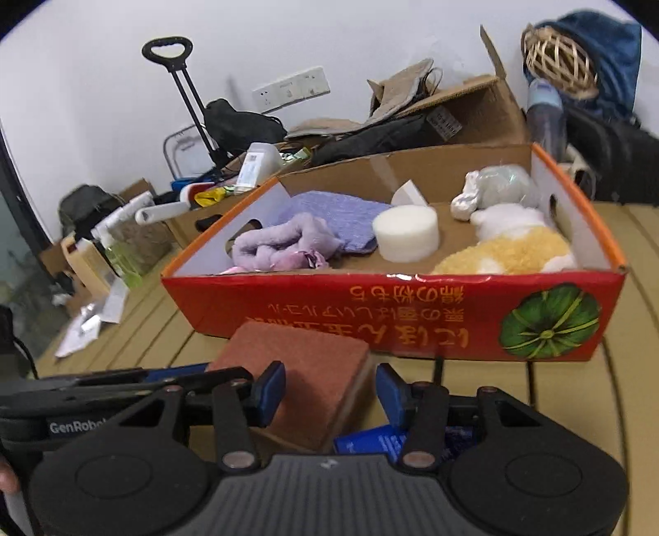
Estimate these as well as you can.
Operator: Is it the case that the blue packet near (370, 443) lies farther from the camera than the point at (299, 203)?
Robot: No.
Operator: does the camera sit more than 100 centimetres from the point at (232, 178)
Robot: No.
